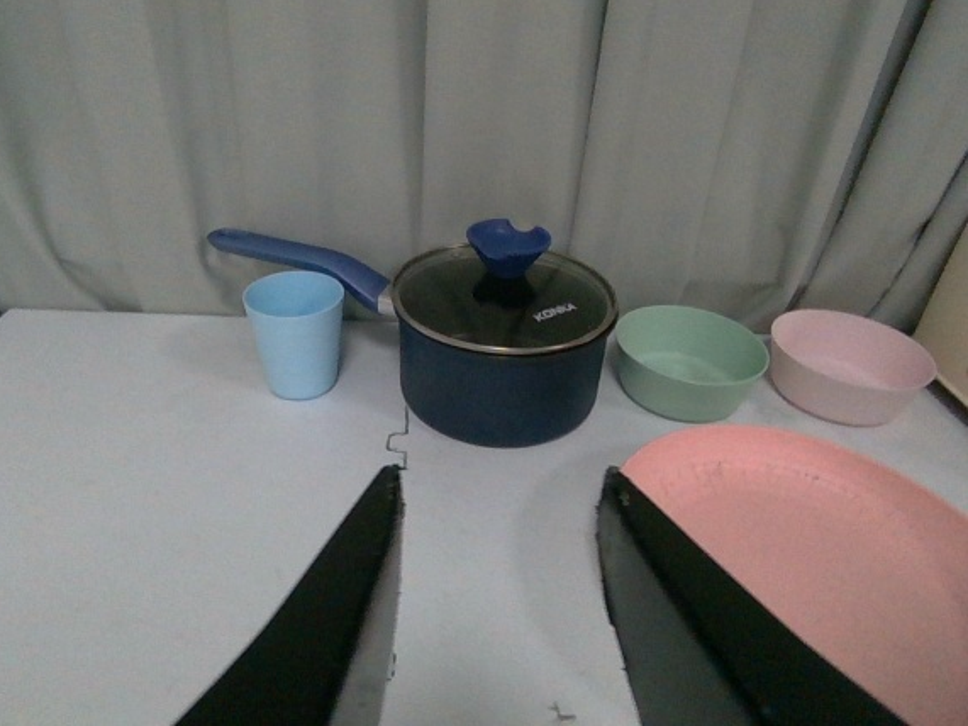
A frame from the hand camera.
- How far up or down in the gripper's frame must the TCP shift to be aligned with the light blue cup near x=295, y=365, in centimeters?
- 21.6 centimeters down
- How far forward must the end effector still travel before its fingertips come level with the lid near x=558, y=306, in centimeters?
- ~34.9 centimeters
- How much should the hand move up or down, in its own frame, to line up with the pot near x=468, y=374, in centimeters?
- 18.9 centimeters down
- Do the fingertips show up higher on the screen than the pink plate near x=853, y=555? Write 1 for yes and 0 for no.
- 1
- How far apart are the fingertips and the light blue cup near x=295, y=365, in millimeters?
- ~433 millimeters
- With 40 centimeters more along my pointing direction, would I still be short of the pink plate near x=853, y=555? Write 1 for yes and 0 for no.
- 0
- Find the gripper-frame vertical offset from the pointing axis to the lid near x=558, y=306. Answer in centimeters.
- 15.8 centimeters down
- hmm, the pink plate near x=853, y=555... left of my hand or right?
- right
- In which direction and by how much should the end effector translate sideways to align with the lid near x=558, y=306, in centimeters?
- 8.7 centimeters to the right
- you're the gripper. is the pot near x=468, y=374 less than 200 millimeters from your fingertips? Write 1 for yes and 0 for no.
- 0
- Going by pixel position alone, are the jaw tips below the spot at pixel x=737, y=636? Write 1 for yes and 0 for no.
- 0
